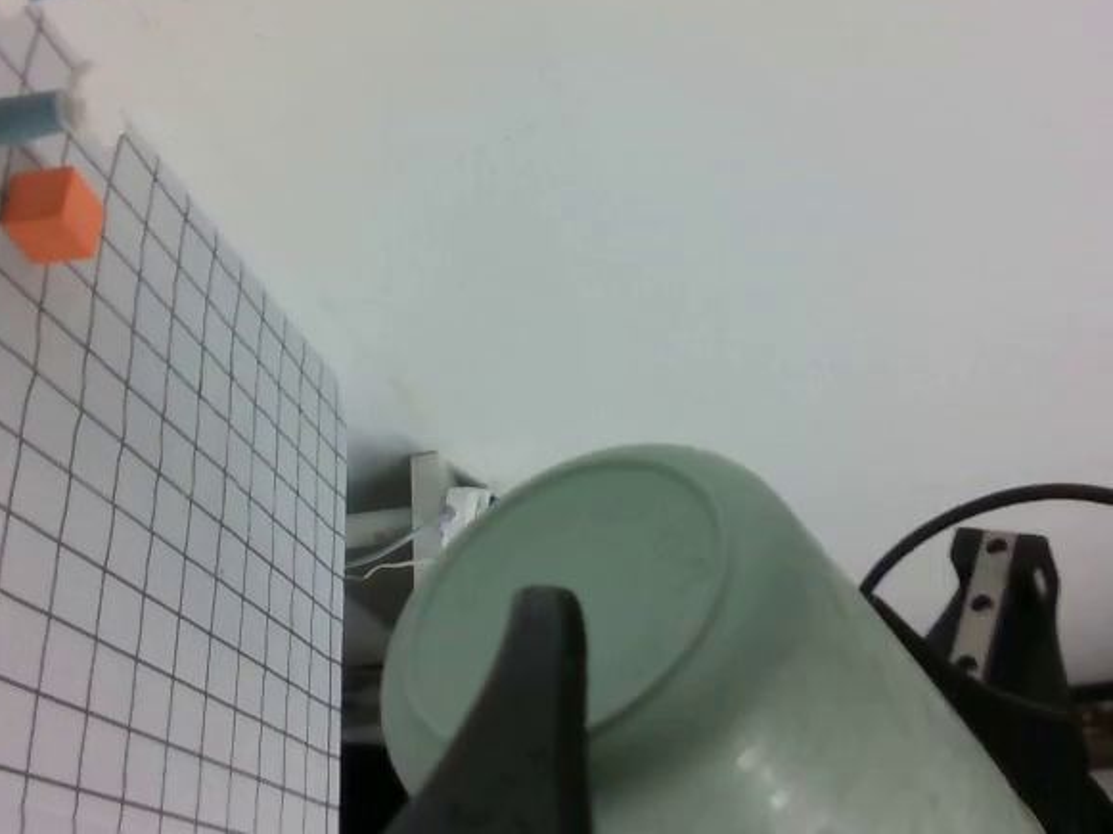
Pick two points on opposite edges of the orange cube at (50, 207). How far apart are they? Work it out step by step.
True size ≈ 3.3 cm
Opposite edges: (50, 167), (50, 263)
Size in pixels = 263 - 167 = 96 px
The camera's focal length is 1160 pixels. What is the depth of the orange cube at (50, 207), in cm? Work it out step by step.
Distance from the camera = focal length * true size / size in pixels = 1160 * 3.3 / 96 = 39.9 cm
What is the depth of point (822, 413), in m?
0.78
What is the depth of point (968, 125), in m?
0.58
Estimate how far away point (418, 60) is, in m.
0.53
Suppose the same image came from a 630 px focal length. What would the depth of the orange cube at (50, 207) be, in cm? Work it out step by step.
Distance from the camera = focal length * true size / size in pixels = 630 * 3.3 / 96 = 21.7 cm
